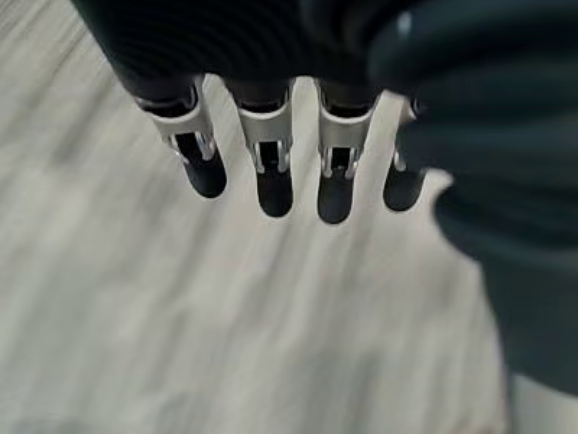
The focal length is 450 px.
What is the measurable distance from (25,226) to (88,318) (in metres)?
0.14

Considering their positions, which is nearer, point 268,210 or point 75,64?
point 268,210

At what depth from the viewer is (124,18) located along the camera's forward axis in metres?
0.08

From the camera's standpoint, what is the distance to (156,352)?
587mm

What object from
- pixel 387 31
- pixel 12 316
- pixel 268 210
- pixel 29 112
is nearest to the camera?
pixel 387 31

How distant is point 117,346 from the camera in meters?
0.58

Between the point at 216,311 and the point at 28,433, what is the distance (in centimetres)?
25.9

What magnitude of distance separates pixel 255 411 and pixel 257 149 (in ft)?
1.68

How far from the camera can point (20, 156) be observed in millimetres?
639

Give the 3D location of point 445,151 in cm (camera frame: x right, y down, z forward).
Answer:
(2.4, -1.0, 6.9)

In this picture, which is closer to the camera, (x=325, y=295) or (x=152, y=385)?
(x=152, y=385)

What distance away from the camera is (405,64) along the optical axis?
0.209 feet

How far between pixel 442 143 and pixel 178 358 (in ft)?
1.92

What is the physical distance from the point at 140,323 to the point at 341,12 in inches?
23.32

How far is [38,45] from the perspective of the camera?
70.2cm

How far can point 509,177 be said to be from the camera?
62mm

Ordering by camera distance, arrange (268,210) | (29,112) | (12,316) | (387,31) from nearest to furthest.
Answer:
(387,31) < (268,210) < (12,316) < (29,112)

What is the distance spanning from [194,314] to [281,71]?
22.13 inches

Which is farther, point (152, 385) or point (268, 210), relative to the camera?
point (152, 385)

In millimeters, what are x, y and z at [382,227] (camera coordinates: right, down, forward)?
(154, 19, 738)

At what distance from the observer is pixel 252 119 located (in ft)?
0.48

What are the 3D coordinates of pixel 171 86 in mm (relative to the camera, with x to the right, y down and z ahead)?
(-26, -29, 109)

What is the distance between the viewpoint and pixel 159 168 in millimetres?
680
